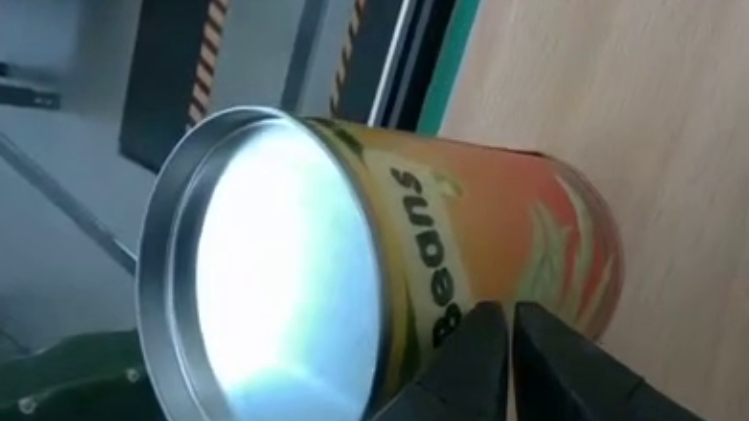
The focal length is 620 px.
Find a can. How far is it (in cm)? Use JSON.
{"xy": [338, 230], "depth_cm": 10.7}
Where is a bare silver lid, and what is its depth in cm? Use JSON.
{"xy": [261, 278], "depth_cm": 11.9}
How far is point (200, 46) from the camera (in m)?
1.926
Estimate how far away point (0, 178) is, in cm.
275.8
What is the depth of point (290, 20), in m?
1.690
